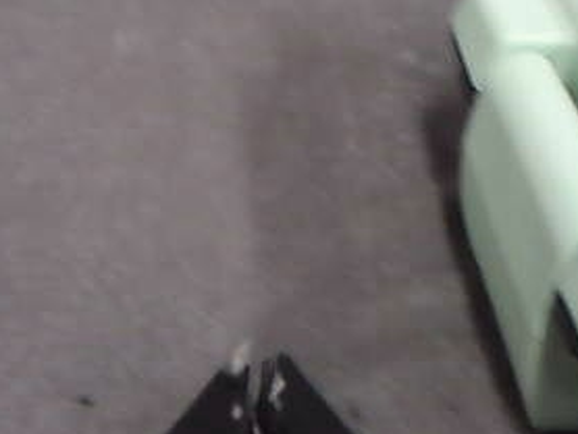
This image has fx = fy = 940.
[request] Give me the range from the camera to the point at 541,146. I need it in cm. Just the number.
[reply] 24.1
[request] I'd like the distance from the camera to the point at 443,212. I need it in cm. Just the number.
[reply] 33.0
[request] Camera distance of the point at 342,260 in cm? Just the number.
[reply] 30.8
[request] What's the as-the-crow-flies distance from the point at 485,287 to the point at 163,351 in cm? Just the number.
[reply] 10.5
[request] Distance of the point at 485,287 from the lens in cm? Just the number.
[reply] 30.4
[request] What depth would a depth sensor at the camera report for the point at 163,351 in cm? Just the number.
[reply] 27.3
